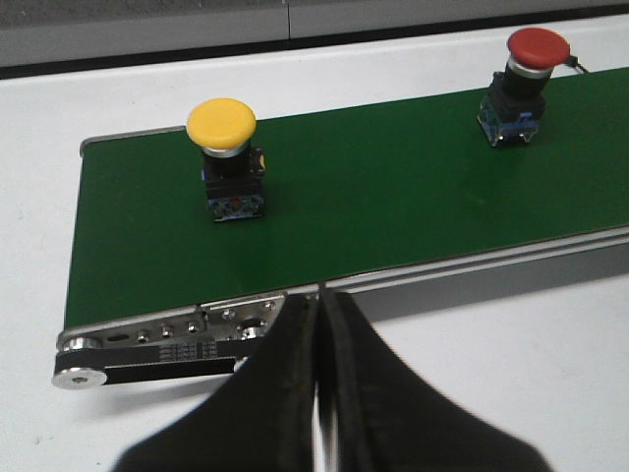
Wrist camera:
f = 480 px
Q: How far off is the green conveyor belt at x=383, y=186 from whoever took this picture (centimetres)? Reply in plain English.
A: The depth of the green conveyor belt at x=383, y=186 is 33.6 cm.
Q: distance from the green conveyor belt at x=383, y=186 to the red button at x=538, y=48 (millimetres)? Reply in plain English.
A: The red button at x=538, y=48 lies at a distance from the green conveyor belt at x=383, y=186 of about 127 mm.
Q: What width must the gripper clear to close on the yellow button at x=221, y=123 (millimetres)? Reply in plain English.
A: In reality, the yellow button at x=221, y=123 is 36 mm wide.
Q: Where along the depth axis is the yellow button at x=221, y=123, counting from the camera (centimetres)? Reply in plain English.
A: Measured from the camera, the yellow button at x=221, y=123 is 25.7 cm away.
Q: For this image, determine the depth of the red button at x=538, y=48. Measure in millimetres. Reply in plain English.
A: In this image, the depth of the red button at x=538, y=48 is roughly 301 mm.
